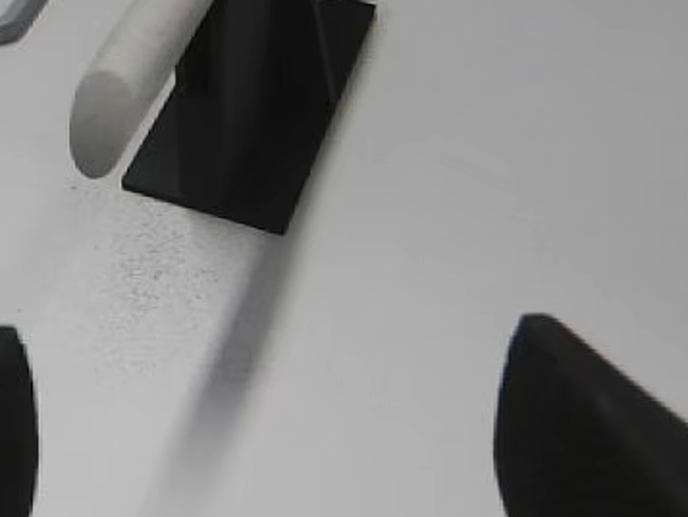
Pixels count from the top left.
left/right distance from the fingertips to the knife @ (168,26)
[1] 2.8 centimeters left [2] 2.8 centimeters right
[1] 2.8 centimeters left
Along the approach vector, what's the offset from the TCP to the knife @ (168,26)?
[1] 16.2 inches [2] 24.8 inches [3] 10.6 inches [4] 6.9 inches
[4] 6.9 inches
